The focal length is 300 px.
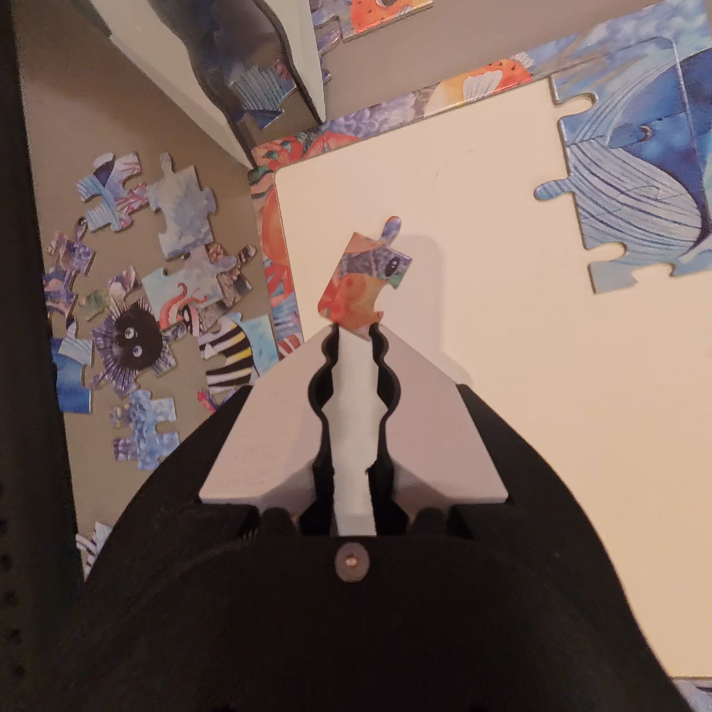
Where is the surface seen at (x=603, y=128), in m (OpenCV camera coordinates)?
(0.112, -0.103, 0.135)

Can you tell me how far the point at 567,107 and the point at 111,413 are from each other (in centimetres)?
29.7

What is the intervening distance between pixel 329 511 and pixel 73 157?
0.271 metres

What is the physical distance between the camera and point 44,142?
0.642 ft

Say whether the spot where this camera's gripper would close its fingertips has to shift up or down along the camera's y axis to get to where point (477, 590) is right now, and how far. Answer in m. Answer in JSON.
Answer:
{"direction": "down", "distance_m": 0.051}

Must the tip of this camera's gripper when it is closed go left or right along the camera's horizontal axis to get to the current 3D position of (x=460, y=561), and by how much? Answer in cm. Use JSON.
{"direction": "right", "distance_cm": 1.7}

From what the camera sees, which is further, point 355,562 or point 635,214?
point 635,214

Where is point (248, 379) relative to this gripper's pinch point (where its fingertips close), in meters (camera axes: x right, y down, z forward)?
(-0.061, 0.028, 0.017)

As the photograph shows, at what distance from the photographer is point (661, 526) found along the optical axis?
131 millimetres

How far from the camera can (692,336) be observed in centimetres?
12.8

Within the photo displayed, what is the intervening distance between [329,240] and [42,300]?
19.4 cm

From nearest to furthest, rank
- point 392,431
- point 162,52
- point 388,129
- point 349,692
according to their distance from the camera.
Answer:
point 349,692 < point 392,431 < point 162,52 < point 388,129

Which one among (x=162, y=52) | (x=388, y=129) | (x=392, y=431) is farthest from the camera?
(x=388, y=129)

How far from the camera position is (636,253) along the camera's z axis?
132 mm

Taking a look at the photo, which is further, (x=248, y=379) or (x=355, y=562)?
(x=248, y=379)

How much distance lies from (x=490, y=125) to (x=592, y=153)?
1.86 inches

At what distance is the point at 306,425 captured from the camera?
80 millimetres

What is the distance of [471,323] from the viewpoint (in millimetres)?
146

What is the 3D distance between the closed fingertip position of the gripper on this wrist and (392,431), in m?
0.082

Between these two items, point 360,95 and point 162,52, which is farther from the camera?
point 360,95

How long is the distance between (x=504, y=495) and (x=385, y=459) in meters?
0.026

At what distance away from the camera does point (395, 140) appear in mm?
153

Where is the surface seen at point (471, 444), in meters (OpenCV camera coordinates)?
(0.029, 0.022, 0.075)

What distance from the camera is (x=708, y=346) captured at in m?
0.127

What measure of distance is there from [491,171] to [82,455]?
0.290m

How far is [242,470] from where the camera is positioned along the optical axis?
68 mm

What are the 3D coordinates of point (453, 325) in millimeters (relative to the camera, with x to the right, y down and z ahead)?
(48, -15, 148)
